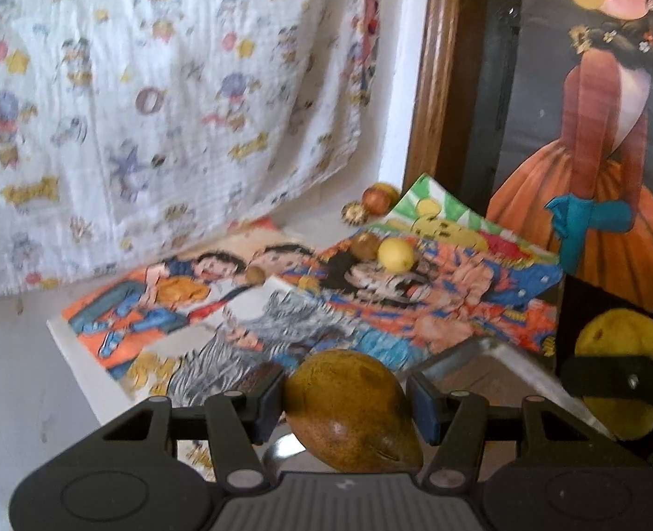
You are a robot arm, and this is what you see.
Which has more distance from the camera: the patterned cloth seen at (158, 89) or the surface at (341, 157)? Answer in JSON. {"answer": "surface at (341, 157)"}
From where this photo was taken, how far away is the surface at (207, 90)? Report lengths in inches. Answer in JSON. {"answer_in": 15.1}
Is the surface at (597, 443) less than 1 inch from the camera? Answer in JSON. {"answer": false}
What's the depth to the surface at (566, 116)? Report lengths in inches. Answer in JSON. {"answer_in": 26.2}
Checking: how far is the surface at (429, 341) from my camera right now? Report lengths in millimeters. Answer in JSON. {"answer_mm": 369}
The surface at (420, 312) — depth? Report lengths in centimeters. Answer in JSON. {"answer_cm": 42.0}
